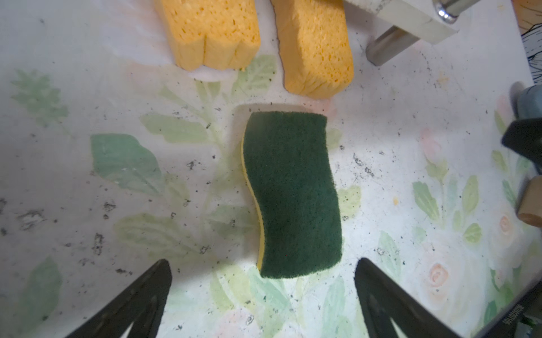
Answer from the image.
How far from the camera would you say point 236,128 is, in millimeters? 155 millimeters
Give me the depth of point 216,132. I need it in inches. 6 inches
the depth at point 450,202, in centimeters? 23 centimeters
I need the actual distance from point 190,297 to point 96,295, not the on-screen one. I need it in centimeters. 5 centimeters
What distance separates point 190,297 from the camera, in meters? 0.13 meters
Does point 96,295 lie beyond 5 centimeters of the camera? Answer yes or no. Yes
